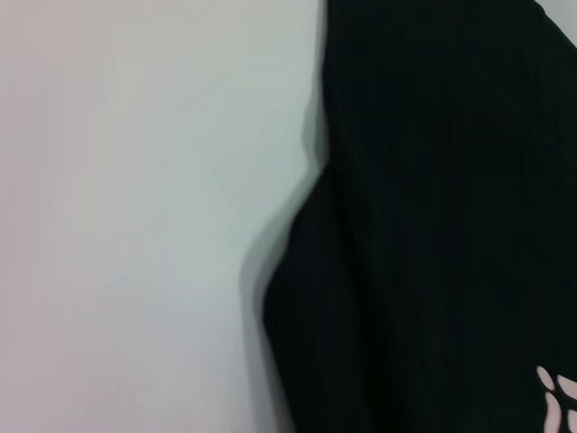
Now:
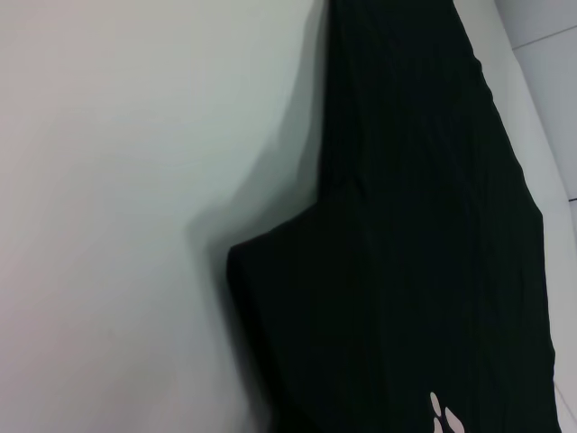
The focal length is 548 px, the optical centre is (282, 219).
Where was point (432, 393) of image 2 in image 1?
[539, 368]
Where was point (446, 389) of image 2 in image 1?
[555, 355]
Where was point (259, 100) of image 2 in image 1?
[284, 158]
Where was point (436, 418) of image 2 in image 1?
[548, 392]
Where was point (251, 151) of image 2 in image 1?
[287, 212]
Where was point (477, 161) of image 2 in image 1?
[543, 95]
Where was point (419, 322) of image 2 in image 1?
[509, 300]
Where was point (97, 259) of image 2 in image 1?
[172, 380]
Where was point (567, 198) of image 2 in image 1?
out of view
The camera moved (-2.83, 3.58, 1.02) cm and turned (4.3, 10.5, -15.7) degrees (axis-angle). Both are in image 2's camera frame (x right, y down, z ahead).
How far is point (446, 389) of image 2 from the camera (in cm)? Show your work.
Match in image 1: (555, 355)
Lens distortion: small
Without the rotation = (555, 355) rotated by (-4.3, -10.5, 15.7) degrees = (396, 442)
Shift in y = 442 - 389 = 53 px
Pixels from centre = 442 - 219 = 223 px
Depth = (focal length * move down - pixels from centre * move ahead) / shift = (548 * 3.58 - 223 * 1.02) / 53 = (1961.84 - 227.46) / 53 = 1734.38 / 53 = 32.7 cm
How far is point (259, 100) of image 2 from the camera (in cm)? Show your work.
Match in image 1: (284, 158)
Lens distortion: small
Without the rotation = (284, 158) rotated by (-4.3, -10.5, 15.7) degrees = (195, 187)
Shift in y = 187 - 100 = 87 px
Pixels from centre = 187 - 219 = -32 px
Depth = (focal length * move down - pixels from centre * move ahead) / shift = (548 * 3.58 - (-32) * 1.02) / 87 = (1961.84 - (-32.64)) / 87 = 1994.48 / 87 = 22.9 cm
